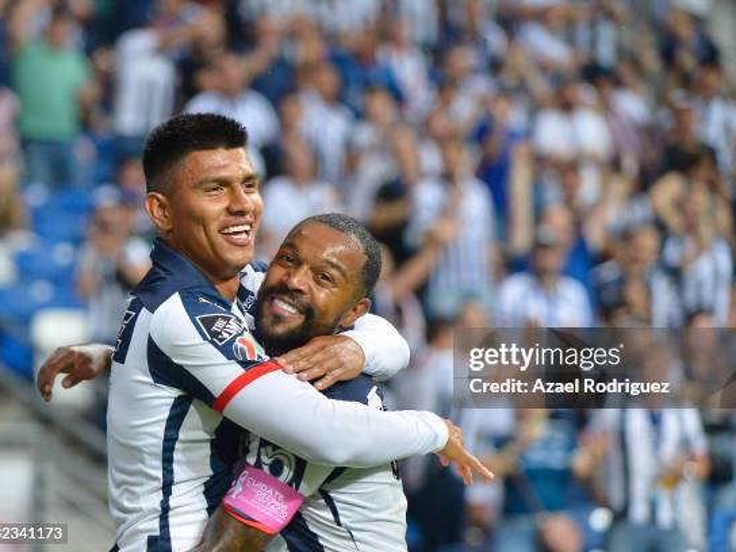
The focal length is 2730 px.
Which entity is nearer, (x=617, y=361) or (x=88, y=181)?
(x=617, y=361)

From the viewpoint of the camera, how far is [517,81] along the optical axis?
2162 cm

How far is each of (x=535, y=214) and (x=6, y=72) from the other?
3.79 m

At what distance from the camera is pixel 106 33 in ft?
61.7

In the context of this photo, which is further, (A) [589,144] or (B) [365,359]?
(A) [589,144]

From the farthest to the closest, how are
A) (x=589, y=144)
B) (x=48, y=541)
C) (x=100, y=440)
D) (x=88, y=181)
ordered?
(x=589, y=144) > (x=88, y=181) > (x=100, y=440) > (x=48, y=541)

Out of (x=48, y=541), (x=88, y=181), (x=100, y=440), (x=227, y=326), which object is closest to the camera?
(x=227, y=326)

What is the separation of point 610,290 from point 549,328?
301 cm

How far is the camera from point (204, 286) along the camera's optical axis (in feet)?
19.3

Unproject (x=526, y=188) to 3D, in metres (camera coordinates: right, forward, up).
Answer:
(1.10, 18.84, 0.60)

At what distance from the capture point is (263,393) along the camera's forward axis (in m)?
5.46

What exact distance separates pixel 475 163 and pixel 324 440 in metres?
13.7

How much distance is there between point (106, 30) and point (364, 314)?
41.6 feet

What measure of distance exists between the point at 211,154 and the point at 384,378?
2.38 feet

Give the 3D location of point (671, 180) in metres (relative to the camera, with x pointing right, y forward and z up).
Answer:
(2.17, 19.55, 0.68)

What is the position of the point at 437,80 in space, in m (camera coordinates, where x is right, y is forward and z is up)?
(0.54, 21.00, 1.50)

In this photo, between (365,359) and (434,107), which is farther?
(434,107)

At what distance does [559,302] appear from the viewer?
1586 cm

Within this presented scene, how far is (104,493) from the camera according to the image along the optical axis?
13.2 metres

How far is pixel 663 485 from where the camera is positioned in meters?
13.3

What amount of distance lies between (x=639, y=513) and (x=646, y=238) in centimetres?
450

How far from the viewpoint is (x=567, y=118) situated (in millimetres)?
20744

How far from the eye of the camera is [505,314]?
15.5m
